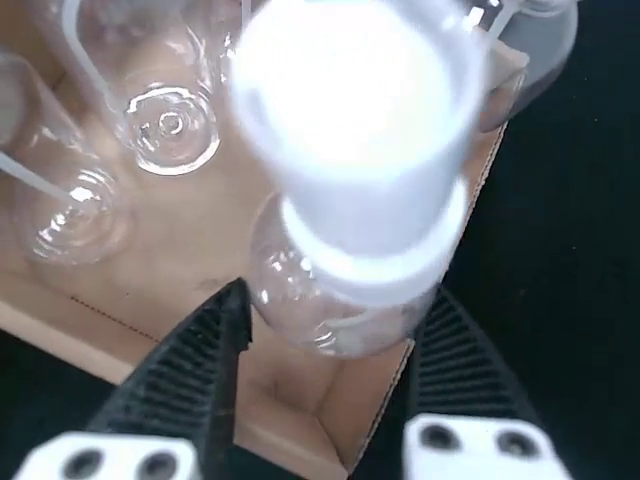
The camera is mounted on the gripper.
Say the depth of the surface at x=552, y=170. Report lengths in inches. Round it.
8 in.
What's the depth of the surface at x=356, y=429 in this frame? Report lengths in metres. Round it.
0.13 m.
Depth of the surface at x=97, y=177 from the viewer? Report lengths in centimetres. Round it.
17 cm.
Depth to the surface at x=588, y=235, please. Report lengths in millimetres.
192 mm.
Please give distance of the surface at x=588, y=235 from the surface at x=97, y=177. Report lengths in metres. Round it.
0.20 m.
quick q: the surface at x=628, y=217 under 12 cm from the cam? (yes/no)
No.
